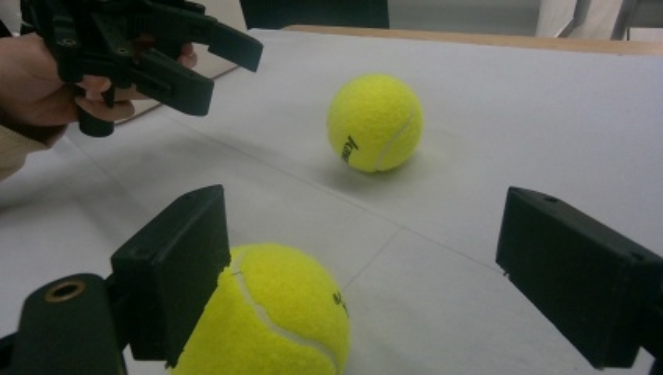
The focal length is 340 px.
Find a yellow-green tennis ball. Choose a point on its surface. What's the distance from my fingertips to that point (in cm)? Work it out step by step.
Where the fingertips would meet: pixel (357, 207), depth ≈ 11.2 cm
Yellow-green tennis ball: pixel (374, 114), depth ≈ 20.9 cm
Ahead = object depth − fingertip depth = 20.9 − 11.2 = 9.7 cm
Right of the fingertips ≈ 1.8 cm
Down from the fingertips ≈ -5.1 cm
Straight-line distance = √(ahead² + right² + down²) = √(9.7² + 1.8² + (-5.1)²) = 11.1 cm
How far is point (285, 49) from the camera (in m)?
0.530
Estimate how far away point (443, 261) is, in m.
0.182
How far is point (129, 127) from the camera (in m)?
0.396
